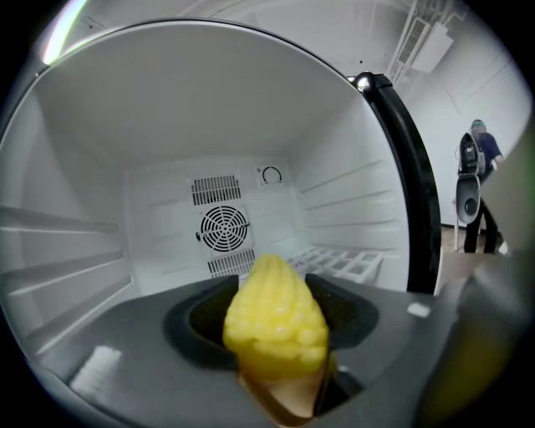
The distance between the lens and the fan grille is 22.1 cm.
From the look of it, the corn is 6.7 cm from the camera.
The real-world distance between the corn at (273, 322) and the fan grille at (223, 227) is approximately 18.3 cm.
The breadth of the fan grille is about 8.5 cm.
